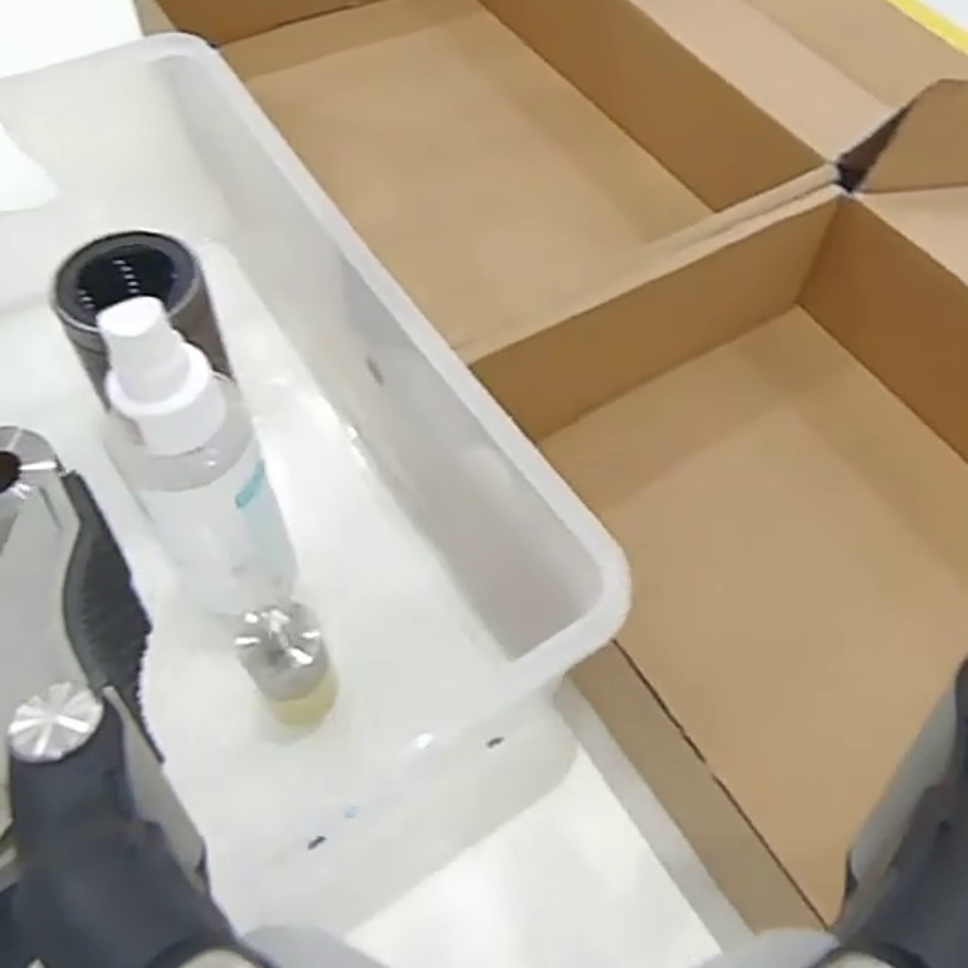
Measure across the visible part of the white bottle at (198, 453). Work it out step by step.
True size ≈ 3.6 cm
Opposite edges: (125, 478), (254, 435)
Size in the image = √((254 - 125)² + (478 - 435)²) = 136 px
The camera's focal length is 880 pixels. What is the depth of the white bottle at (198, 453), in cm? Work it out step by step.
Distance from the camera = focal length · true size / size in the image = 880 · 3.6 / 136 = 23.3 cm
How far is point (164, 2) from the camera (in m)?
0.47
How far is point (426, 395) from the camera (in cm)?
28.4
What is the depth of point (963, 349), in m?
0.37
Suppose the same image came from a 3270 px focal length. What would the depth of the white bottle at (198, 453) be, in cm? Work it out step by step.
Distance from the camera = focal length · true size / size in the image = 3270 · 3.6 / 136 = 86.6 cm
